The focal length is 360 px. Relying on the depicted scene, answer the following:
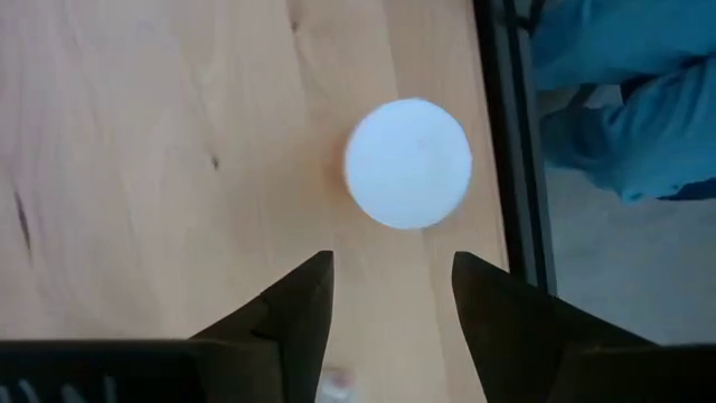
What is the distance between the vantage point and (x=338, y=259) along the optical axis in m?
0.19

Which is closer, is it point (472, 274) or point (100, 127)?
point (472, 274)

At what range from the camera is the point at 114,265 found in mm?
172

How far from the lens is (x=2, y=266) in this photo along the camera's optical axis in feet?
0.54

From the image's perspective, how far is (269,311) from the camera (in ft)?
0.22

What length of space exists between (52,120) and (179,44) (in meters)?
0.07

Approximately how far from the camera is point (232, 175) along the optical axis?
176 millimetres

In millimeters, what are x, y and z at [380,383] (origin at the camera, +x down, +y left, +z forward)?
(101, -11, 205)

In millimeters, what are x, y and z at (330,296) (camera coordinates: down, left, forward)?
(24, 8, 94)

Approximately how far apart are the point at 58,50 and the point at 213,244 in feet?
0.35

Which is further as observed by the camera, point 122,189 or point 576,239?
point 576,239

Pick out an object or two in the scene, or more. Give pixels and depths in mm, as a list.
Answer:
- white cap [407,165]: 122 mm

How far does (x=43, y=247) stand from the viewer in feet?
0.54

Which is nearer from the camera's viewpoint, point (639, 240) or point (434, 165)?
point (434, 165)

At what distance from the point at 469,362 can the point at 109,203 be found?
0.21 metres

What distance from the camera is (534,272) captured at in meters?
0.21

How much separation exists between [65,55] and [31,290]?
0.11 m

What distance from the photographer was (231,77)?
17.1 centimetres
